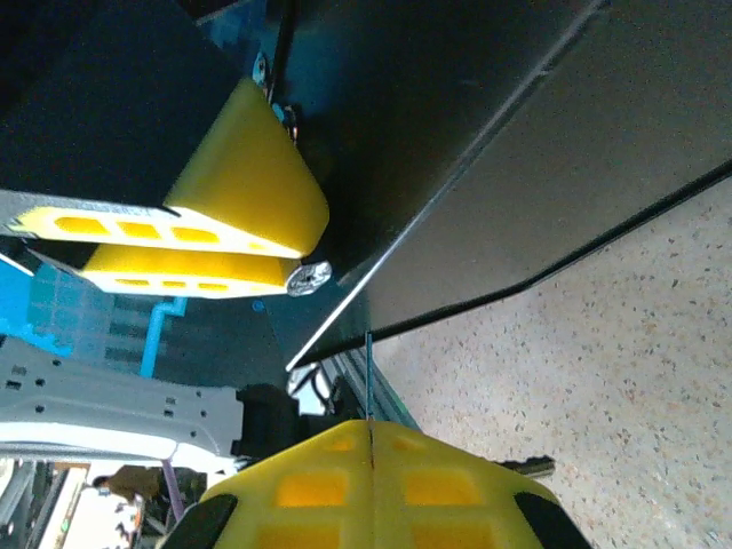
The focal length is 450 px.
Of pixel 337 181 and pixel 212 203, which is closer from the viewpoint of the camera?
pixel 212 203

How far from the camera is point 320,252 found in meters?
0.12

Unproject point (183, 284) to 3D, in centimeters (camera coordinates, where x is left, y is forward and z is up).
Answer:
(5.7, 13.8, -0.2)

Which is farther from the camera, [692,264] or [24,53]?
[692,264]

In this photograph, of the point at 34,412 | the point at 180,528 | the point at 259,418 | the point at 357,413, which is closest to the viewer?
the point at 180,528

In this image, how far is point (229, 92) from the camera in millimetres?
94

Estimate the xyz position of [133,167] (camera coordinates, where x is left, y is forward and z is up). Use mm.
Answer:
(46, 86, 22)

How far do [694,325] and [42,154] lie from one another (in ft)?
0.81

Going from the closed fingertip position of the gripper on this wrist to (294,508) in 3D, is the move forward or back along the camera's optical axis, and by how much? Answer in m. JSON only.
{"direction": "back", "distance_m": 0.033}

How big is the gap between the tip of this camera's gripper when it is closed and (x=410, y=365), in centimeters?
34.0

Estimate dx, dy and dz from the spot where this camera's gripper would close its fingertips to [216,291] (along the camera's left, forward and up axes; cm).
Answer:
(4.9, 4.9, 3.1)

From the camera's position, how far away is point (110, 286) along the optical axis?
136 mm

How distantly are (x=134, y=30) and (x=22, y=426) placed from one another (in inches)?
13.17

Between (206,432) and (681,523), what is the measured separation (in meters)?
0.34

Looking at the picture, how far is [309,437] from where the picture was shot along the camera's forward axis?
44.6 centimetres

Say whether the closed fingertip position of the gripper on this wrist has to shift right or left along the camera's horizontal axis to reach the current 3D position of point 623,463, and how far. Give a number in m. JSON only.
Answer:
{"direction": "right", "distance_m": 0.125}

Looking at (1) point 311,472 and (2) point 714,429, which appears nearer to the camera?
(1) point 311,472

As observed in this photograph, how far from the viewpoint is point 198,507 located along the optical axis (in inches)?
2.40

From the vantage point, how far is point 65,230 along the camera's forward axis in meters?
0.09

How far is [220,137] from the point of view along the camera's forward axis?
0.301 feet

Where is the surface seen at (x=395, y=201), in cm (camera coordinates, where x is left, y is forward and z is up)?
(-0.6, 10.4, 1.8)

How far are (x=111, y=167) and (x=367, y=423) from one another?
0.07 metres

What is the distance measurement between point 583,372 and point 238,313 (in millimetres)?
581

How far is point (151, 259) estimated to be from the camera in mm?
125

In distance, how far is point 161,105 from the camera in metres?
0.09

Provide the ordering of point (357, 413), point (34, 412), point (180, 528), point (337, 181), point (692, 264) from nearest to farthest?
point (180, 528)
point (337, 181)
point (692, 264)
point (34, 412)
point (357, 413)

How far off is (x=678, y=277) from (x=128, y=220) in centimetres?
23.3
